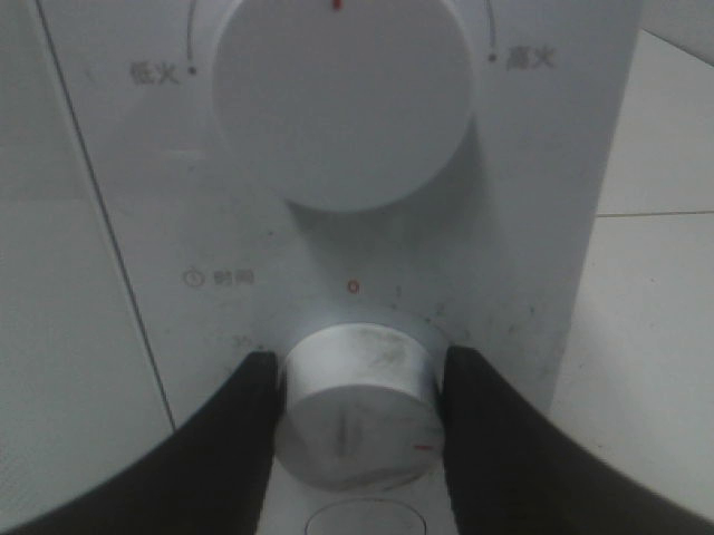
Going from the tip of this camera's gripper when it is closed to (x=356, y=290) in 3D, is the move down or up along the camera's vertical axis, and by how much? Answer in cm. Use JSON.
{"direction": "up", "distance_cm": 2.2}

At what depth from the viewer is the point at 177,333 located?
0.13m

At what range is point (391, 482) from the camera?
124 mm

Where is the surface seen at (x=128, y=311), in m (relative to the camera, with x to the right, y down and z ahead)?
(-0.050, 0.015, 0.124)

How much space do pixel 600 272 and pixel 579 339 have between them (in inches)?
2.87

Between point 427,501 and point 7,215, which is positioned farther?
point 427,501

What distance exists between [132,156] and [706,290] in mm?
352

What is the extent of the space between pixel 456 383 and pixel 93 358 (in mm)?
85

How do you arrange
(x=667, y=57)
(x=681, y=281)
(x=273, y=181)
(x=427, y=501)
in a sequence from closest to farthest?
1. (x=273, y=181)
2. (x=427, y=501)
3. (x=681, y=281)
4. (x=667, y=57)

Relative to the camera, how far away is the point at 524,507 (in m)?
0.07

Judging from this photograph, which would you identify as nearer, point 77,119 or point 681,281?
point 77,119

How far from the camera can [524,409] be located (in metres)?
0.09

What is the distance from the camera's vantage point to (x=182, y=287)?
119 mm

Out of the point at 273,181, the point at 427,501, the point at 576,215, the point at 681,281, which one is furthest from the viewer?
the point at 681,281

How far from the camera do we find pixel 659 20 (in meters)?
0.83

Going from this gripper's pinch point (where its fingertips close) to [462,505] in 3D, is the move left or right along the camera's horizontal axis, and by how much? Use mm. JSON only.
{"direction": "right", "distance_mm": 19}

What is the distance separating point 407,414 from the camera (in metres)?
0.12

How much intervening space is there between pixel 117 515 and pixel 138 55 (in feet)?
0.23

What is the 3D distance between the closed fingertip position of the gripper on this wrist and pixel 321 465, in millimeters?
18

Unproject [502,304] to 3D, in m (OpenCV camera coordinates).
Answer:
(0.032, 0.013, 0.122)

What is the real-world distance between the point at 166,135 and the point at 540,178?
0.07 meters

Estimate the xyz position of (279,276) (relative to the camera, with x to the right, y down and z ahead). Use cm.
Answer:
(-1.6, 0.7, 11.7)

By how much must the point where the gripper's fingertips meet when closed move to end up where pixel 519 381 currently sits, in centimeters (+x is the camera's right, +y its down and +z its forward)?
(3.9, 0.1, 1.4)

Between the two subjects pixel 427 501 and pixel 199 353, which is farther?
pixel 427 501

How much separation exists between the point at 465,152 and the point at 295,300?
4.8cm

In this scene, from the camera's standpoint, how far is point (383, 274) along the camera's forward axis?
0.383 ft

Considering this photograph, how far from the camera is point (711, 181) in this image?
45.5cm
